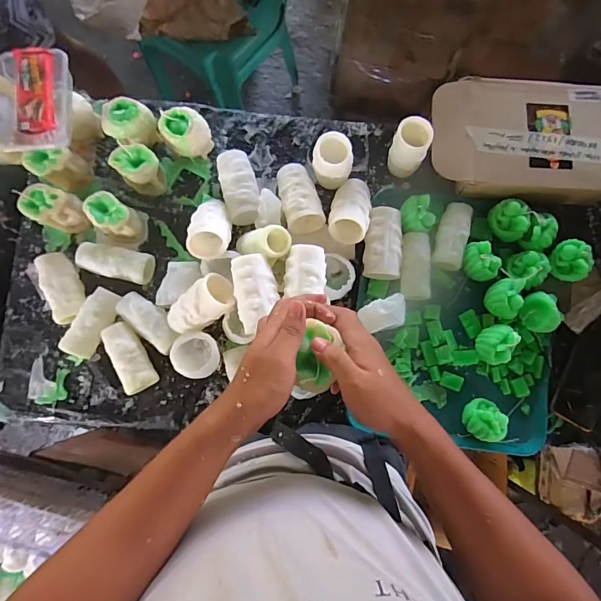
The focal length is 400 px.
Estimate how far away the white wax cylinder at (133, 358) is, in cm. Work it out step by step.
Endpoints: (112, 324), (144, 390)
True size ≈ 12.1 cm
Size in the image = √((144 − 112)² + (390 − 324)²) = 73 px
Distance = focal length × true size / size in the image = 400 × 12.1 / 73 = 66.3 cm
